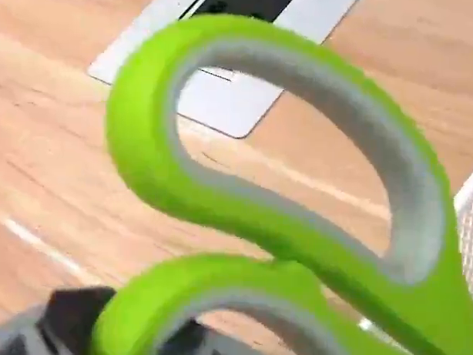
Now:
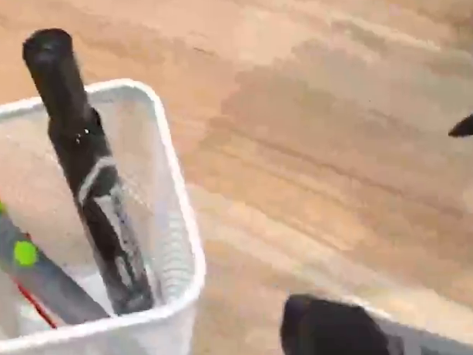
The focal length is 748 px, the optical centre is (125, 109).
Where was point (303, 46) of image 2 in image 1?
out of view
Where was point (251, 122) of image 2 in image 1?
out of view
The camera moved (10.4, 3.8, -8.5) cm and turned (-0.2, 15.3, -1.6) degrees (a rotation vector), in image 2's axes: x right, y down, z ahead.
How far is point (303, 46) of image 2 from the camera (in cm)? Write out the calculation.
In image 1: out of view, so can't triangulate
Estimated depth ~ 43.0 cm
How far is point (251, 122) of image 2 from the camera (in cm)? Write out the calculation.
In image 1: out of view, so can't triangulate
Estimated depth ~ 39.8 cm
